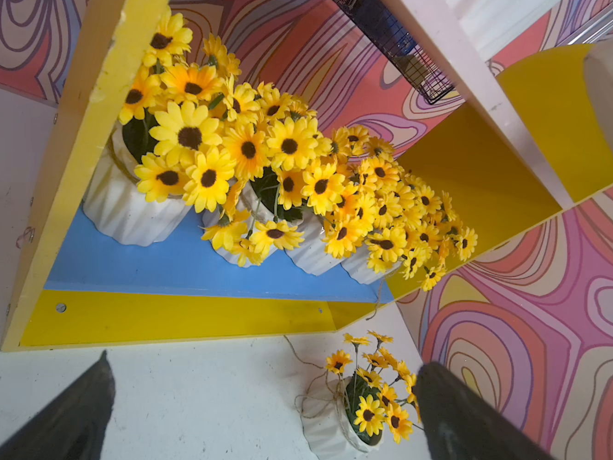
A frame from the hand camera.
Q1. How much space is there between your fingertips and the blue board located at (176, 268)? Roughly is fine.
A1. 214mm

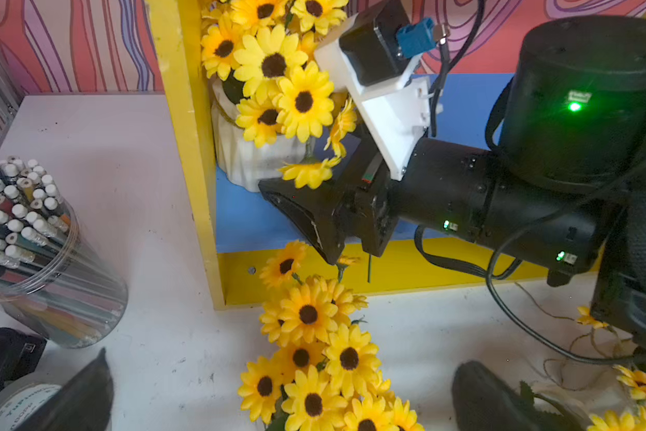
Q2. How much space is there between your fingertips and the white pot located at (248, 165)? Roughly is fine.
A2. 199mm

